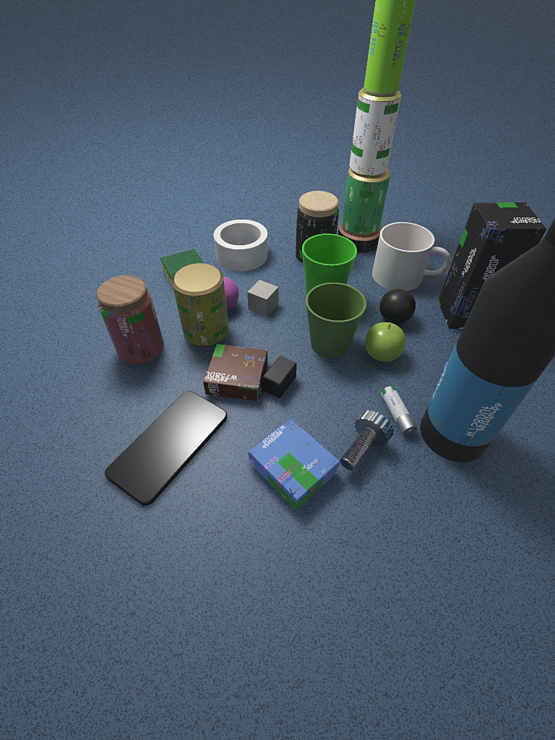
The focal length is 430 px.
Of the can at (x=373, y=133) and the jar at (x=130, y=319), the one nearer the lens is the jar.
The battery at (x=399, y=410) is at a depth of 581mm.
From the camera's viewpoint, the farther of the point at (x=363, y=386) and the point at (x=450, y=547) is the point at (x=363, y=386).
